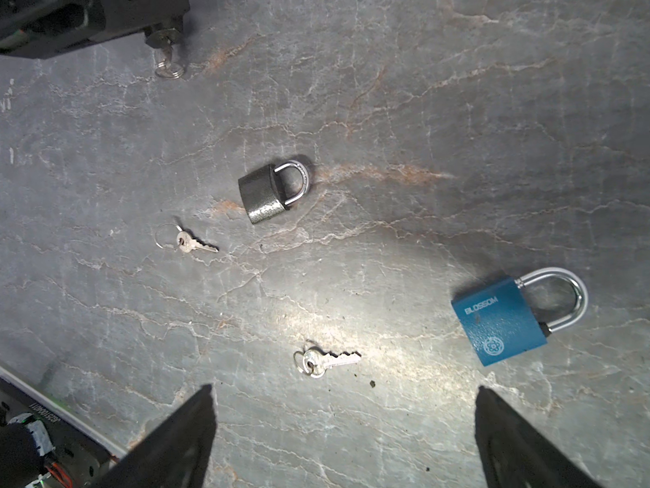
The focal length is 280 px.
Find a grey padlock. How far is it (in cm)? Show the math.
Position in the image: (265, 201)
Edge pixels: (267, 166), (284, 210)
Size in the image = √((284 - 267)² + (210 - 166)²) = 47 px
True size ≈ 3.0 cm
Depth = focal length × true size / size in the image = 280 × 3.0 / 47 = 17.9 cm
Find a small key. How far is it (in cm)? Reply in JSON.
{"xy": [186, 241], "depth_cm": 22.9}
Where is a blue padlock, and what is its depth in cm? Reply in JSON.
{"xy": [503, 329], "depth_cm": 15.1}
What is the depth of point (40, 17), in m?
0.13
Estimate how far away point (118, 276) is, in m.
0.26
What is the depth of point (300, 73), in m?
0.19
